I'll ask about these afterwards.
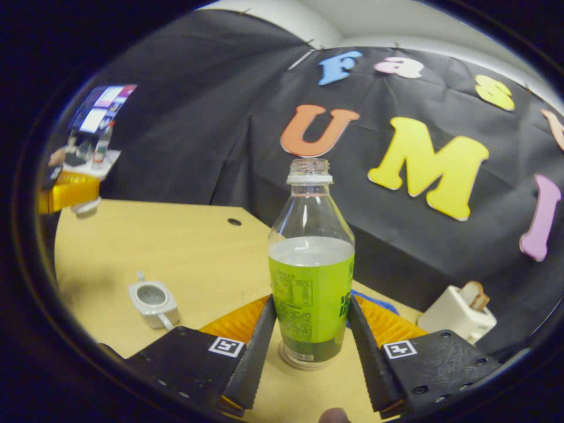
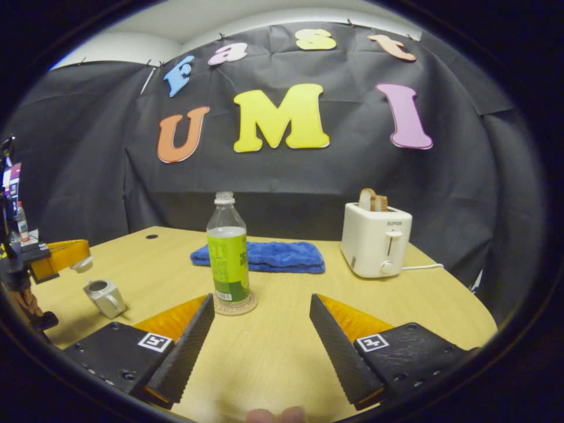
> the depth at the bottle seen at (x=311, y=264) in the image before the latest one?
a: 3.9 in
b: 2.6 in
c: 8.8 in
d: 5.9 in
a
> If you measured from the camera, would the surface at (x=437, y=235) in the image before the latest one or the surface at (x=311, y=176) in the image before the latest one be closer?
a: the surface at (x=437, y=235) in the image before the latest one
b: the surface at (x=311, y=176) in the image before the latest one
b
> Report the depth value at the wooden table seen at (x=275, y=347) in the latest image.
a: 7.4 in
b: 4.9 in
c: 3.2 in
a
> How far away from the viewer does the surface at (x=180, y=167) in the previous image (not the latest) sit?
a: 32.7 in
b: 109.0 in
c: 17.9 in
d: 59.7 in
a
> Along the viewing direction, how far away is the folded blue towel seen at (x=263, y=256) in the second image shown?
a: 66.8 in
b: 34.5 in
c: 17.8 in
c
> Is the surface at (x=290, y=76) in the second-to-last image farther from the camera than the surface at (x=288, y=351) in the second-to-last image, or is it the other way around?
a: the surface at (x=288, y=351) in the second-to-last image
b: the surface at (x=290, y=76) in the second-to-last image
b
